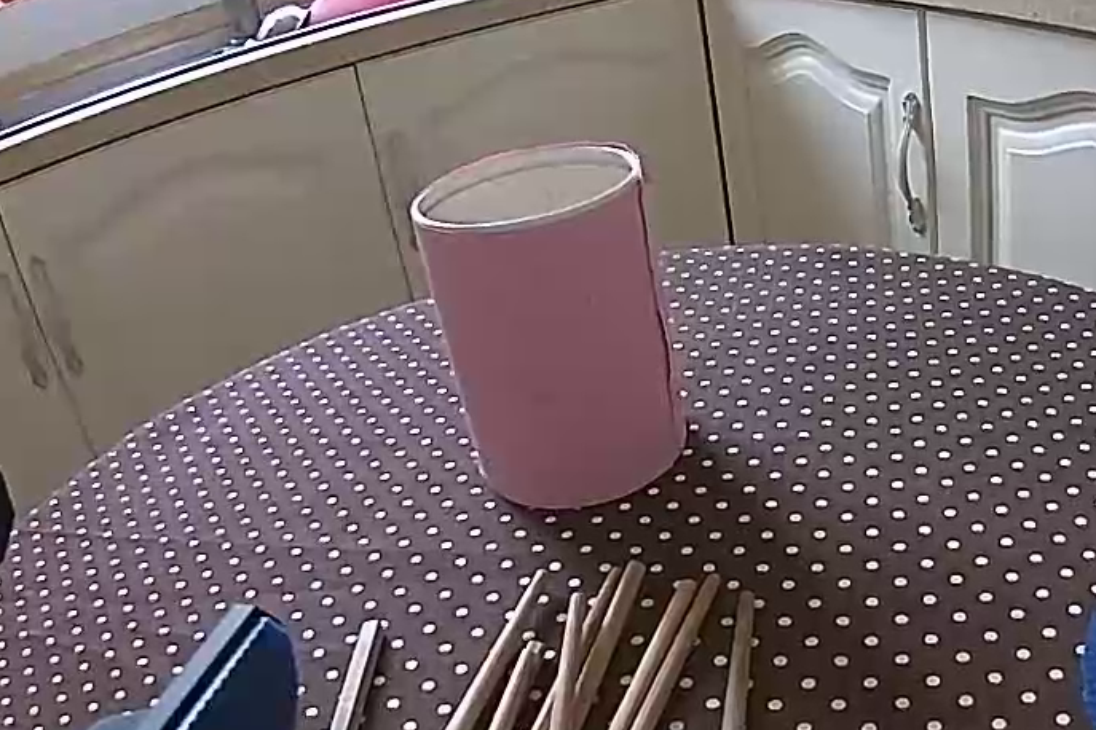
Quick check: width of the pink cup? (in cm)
7.6 cm

